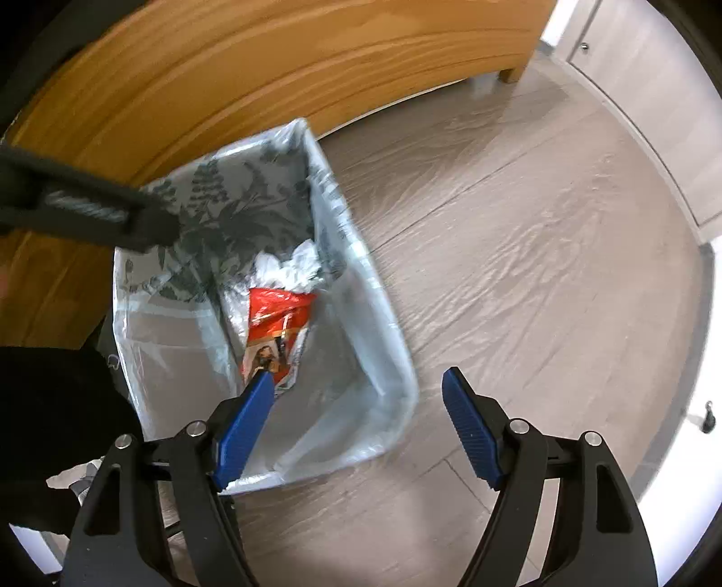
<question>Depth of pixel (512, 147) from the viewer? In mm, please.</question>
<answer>447</answer>
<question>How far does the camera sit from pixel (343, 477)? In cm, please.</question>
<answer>34.1</answer>
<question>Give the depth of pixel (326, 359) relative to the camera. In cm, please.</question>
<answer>30.2</answer>
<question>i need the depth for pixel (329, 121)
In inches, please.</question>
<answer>13.3</answer>
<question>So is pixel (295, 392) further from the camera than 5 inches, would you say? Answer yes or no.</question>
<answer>Yes</answer>
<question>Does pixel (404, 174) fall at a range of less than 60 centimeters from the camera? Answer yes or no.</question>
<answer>Yes</answer>
